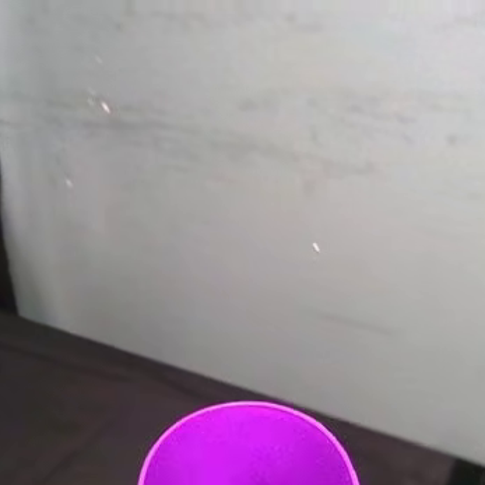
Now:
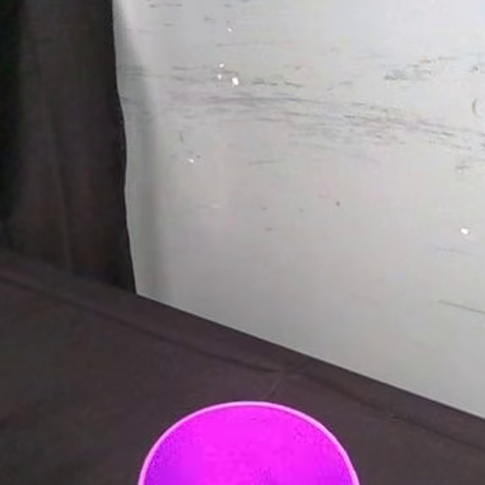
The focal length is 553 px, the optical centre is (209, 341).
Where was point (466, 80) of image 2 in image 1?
[306, 112]
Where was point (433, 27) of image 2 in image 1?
[276, 64]
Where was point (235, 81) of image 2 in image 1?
[106, 108]
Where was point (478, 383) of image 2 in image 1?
[339, 385]
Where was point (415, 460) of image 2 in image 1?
hidden
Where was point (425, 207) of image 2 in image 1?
[282, 225]
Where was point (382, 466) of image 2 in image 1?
hidden
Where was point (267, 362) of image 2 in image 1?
[130, 371]
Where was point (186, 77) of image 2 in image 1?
[59, 102]
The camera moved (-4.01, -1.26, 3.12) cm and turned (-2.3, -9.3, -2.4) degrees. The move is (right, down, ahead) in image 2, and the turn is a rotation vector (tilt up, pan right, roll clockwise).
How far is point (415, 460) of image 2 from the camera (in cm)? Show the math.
Same point in image 1: hidden, so can't triangulate
Estimated depth ≈ 36.0 cm
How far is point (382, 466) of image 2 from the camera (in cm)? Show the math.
Same point in image 1: hidden, so can't triangulate
Estimated depth ≈ 35.8 cm
